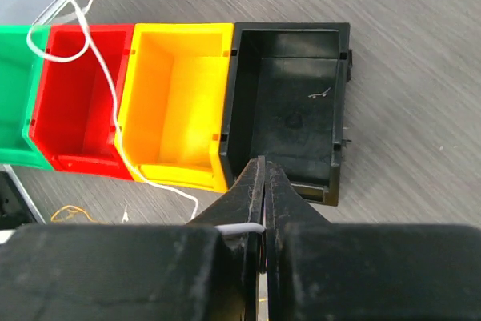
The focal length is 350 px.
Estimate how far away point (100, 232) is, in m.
0.034
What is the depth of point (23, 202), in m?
0.487
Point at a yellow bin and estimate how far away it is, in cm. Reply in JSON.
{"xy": [178, 64], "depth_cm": 45.8}
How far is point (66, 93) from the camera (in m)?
0.442
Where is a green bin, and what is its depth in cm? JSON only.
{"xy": [6, 66], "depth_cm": 48.0}
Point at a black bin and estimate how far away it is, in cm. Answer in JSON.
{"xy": [290, 57], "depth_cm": 41.8}
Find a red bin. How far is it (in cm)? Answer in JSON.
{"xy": [72, 133], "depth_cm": 45.7}
